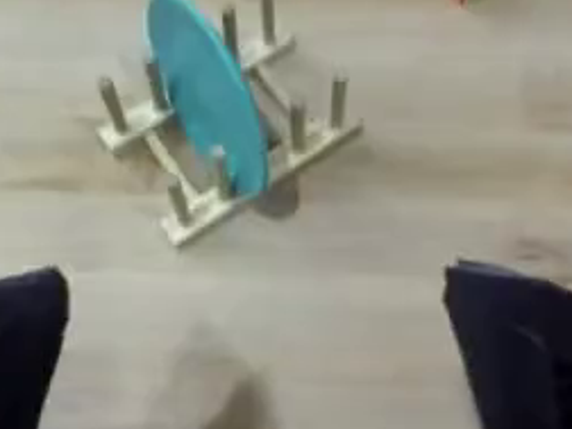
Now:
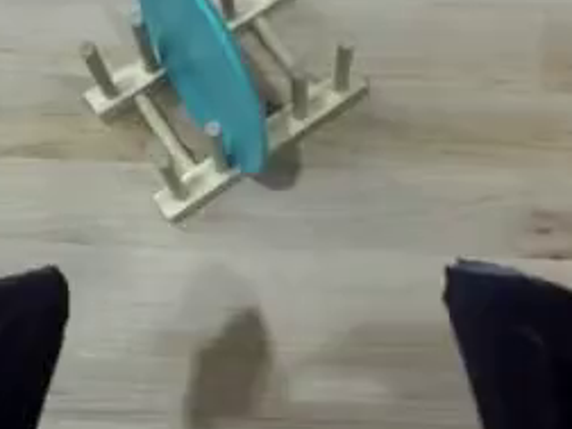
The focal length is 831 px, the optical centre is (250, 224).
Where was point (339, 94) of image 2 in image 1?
[335, 130]
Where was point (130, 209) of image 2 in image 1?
[138, 237]
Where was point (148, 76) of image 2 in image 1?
[158, 115]
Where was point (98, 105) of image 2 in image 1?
[111, 141]
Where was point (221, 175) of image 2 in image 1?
[224, 204]
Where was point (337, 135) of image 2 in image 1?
[333, 170]
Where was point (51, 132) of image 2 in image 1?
[65, 168]
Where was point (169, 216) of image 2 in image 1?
[175, 242]
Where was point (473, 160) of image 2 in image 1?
[461, 192]
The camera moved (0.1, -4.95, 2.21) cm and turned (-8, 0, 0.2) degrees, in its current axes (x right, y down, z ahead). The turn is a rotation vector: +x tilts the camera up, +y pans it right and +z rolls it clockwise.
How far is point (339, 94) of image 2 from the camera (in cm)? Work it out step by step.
In image 1: (335, 130)
Lens distortion: small
With the camera's turn undone = (335, 130) rotated by (8, 0, -0.2) degrees = (337, 9)
Parallax in y = 9 - 94 = -85 px
Pixels from centre = 9 - 224 = -215 px
Depth = (focal length * move down - pixels from centre * move ahead) / parallax = (831 * (-4.95) - (-215) * 2.21) / (-85) = (-4113.45 - (-475.15)) / (-85) = -3638.3 / (-85) = 42.8 cm
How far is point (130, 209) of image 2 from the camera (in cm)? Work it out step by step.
In image 1: (138, 237)
Lens distortion: small
With the camera's turn undone = (138, 237) rotated by (8, 0, -0.2) degrees = (137, 121)
Parallax in y = 121 - 209 = -88 px
Pixels from centre = 121 - 224 = -103 px
Depth = (focal length * move down - pixels from centre * move ahead) / parallax = (831 * (-4.95) - (-103) * 2.21) / (-88) = (-4113.45 - (-227.63)) / (-88) = -3885.82 / (-88) = 44.2 cm
